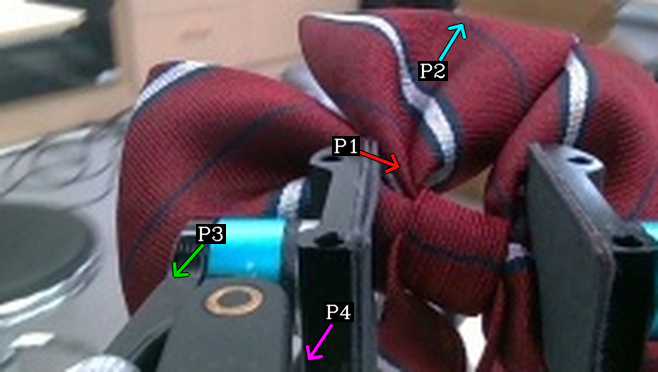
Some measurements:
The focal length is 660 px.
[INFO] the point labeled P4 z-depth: 80 millimeters
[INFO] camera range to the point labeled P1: 109 millimeters
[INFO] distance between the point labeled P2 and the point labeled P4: 73 millimeters
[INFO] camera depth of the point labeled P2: 124 millimeters
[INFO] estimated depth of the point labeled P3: 83 millimeters
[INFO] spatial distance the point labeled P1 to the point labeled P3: 42 millimeters
